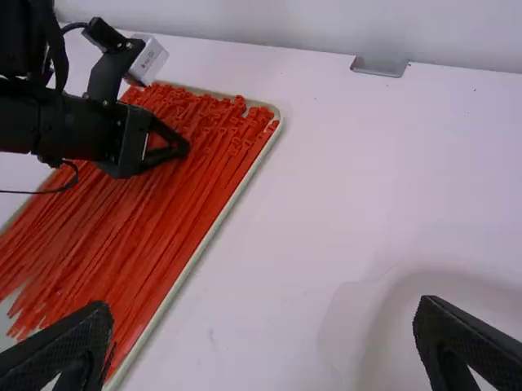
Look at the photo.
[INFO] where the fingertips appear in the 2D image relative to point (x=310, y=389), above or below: above
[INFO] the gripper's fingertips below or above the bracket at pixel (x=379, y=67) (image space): below
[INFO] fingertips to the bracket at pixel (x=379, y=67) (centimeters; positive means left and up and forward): [-15, +5, +36]
